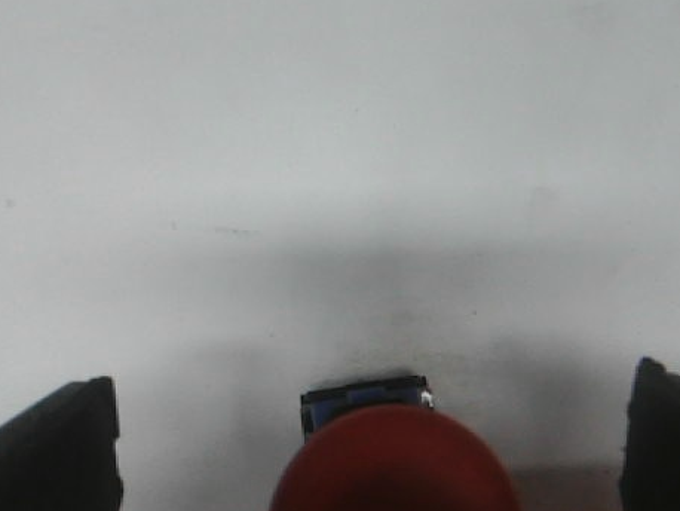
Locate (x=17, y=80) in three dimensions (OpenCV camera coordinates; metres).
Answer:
(-0.084, -0.046, 0.196)

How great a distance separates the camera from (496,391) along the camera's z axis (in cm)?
18.8

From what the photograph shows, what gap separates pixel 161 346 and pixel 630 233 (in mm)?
128

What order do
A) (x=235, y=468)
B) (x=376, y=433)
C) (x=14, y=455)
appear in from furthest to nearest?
1. (x=235, y=468)
2. (x=376, y=433)
3. (x=14, y=455)

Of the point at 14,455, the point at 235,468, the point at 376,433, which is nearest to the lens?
the point at 14,455

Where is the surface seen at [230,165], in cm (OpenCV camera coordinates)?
(-2.9, -2.4, 19.4)

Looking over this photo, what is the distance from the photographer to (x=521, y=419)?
0.19 meters

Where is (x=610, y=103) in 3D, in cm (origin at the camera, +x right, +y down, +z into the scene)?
(7.5, -4.2, 19.9)

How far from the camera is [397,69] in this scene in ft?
0.65

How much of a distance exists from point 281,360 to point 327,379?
0.01m

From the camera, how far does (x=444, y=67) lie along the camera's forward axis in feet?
0.65

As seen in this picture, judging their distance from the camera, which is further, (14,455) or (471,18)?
(471,18)

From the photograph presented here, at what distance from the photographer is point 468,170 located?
0.20 m

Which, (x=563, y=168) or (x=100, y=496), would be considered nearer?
(x=100, y=496)

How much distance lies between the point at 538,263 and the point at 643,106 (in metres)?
0.05

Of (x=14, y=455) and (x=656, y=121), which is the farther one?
(x=656, y=121)

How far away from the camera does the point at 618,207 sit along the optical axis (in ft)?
0.64

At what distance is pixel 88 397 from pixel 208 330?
82 millimetres

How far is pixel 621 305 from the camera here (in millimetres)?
192

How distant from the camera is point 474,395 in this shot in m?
0.19

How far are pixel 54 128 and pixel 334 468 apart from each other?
0.13 m

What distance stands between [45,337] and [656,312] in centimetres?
15.9

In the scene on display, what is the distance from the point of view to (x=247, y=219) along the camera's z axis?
0.631 feet
